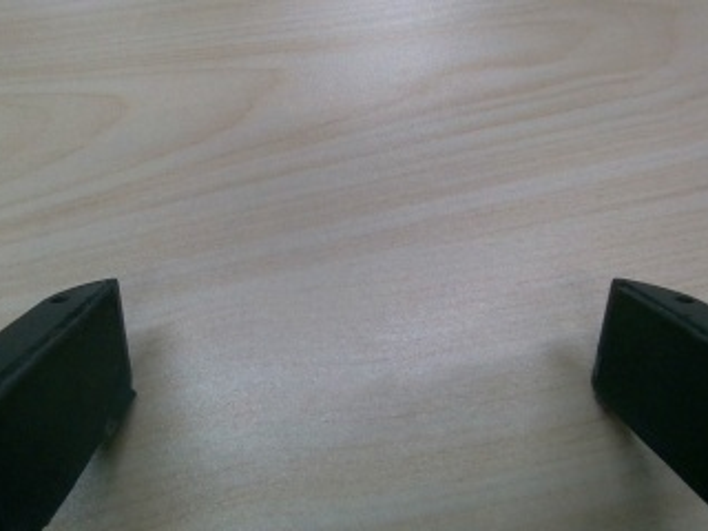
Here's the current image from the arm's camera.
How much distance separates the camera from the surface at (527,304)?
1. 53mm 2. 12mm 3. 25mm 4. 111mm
4.
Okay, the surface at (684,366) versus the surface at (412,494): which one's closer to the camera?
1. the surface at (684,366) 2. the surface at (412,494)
1.
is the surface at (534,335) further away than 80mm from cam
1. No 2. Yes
2.
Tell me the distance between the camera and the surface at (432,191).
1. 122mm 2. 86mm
1.
